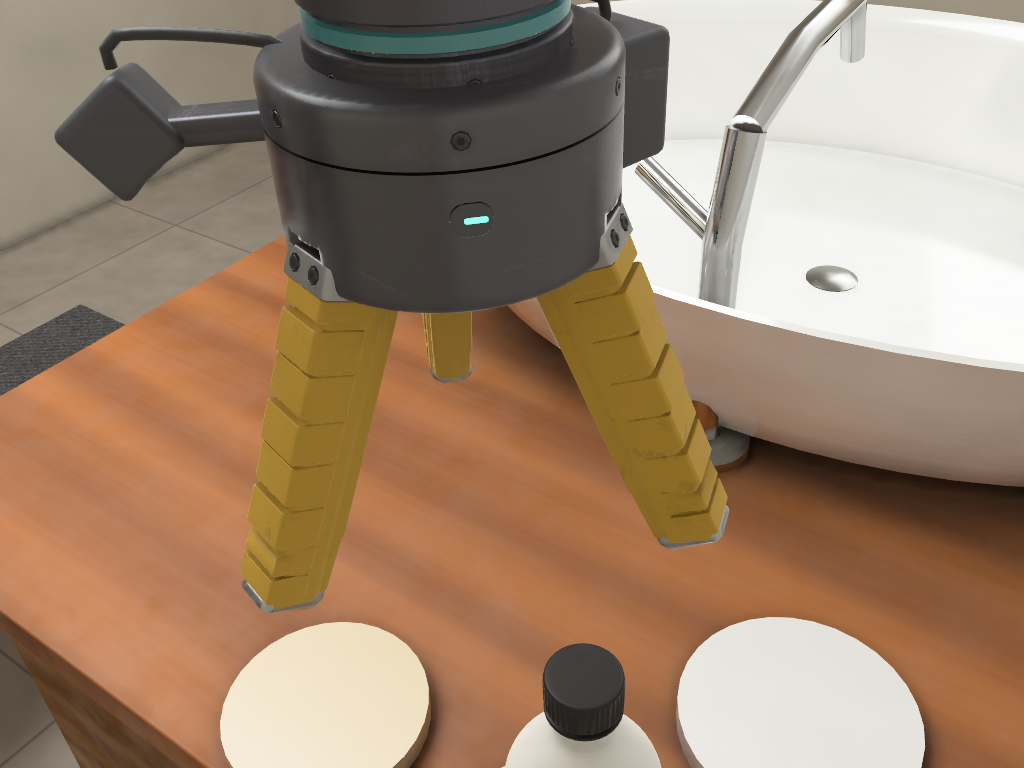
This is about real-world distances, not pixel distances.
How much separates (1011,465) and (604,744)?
1.339 feet

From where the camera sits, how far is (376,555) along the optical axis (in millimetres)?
659

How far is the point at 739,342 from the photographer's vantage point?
0.606m

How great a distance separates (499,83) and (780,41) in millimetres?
983

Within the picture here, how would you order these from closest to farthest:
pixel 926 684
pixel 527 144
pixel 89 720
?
pixel 527 144, pixel 926 684, pixel 89 720

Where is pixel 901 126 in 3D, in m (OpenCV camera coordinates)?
(0.419, -0.277, 1.056)

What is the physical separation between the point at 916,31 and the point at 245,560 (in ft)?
3.289

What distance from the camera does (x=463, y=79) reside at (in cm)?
20.6

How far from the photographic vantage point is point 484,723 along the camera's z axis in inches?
21.77

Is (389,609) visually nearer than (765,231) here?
Yes

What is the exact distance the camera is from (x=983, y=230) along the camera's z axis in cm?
95.8

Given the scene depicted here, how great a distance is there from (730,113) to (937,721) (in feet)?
2.476

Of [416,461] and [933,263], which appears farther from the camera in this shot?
[933,263]

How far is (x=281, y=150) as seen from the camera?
0.220 metres

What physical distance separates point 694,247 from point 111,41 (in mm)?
768

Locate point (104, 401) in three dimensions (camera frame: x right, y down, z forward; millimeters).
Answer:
(-336, 14, 810)

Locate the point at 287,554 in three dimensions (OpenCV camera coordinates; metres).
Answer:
(-0.060, 0.046, 0.264)

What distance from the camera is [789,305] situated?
865 mm

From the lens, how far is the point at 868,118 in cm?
107.1

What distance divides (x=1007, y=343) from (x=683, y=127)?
1.505 feet

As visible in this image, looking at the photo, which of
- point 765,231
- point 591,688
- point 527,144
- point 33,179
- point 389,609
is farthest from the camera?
point 33,179

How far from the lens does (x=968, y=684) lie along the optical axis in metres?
0.561

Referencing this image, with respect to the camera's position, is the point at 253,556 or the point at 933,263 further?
the point at 933,263
